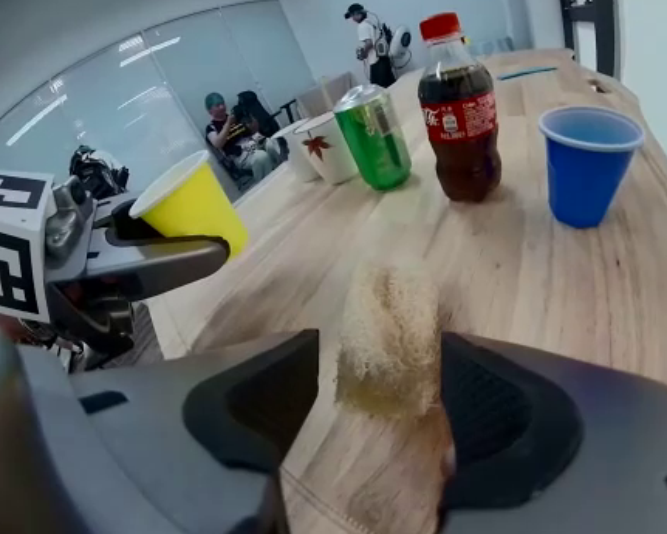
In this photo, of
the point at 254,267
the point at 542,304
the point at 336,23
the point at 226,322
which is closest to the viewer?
the point at 542,304

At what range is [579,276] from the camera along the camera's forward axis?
0.107m

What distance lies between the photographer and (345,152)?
29.7 centimetres

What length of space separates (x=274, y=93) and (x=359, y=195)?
3452 mm

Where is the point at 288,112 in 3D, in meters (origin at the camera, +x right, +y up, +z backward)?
(-0.647, 1.952, -2.622)

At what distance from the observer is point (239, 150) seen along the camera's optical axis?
2083 millimetres

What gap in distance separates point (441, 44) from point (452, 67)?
0.019m

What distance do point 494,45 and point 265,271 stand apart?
266.7cm

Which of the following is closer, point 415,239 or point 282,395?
point 282,395

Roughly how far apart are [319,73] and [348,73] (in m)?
0.614

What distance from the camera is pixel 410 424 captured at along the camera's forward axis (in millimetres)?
118

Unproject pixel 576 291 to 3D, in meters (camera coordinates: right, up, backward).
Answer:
(0.152, -0.025, -0.104)

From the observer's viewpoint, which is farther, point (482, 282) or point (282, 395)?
point (482, 282)

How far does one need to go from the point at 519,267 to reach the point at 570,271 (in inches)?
1.44

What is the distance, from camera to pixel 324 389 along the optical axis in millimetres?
157

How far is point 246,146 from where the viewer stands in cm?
200.8

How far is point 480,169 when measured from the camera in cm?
15.6

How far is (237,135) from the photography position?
210.6cm

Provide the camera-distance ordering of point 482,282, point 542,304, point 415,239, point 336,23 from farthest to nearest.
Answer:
point 336,23 → point 415,239 → point 482,282 → point 542,304

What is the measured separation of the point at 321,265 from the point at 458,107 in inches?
7.24

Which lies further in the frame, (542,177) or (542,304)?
(542,177)

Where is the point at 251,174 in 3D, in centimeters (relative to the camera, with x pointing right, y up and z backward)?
(-84.8, 89.7, -221.3)

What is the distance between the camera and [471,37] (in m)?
1.534
